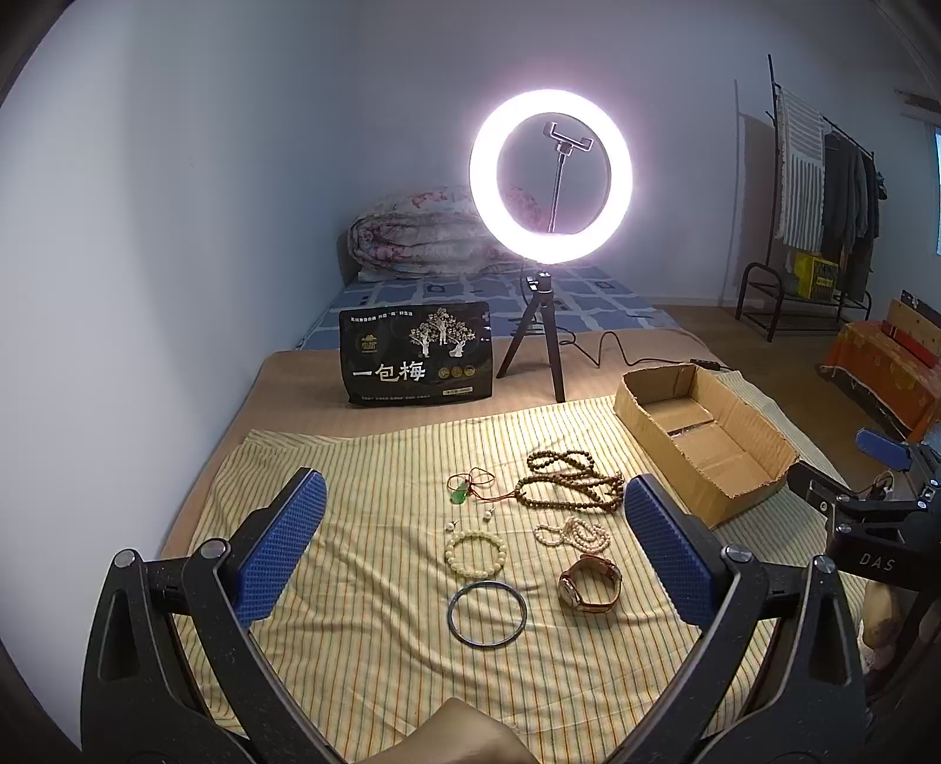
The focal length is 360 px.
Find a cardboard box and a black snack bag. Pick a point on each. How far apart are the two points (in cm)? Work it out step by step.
Cardboard box: pixel (720, 455), depth: about 41.2 cm
Black snack bag: pixel (400, 354), depth: about 54.4 cm
Offset in the image plane: about 48.0 cm
Depth offset = 54.4 - 41.2 = 13.2 cm
Total distance = sqrt(offset in the image plane^2 + depth offset^2) = sqrt(48.0^2 + 13.2^2) = 49.8 cm
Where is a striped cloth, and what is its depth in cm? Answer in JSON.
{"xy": [357, 640], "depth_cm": 24.4}
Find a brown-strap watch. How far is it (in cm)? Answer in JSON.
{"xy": [570, 595], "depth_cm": 26.9}
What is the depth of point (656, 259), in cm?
180.7
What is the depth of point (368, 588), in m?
0.293
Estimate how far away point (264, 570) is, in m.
0.068
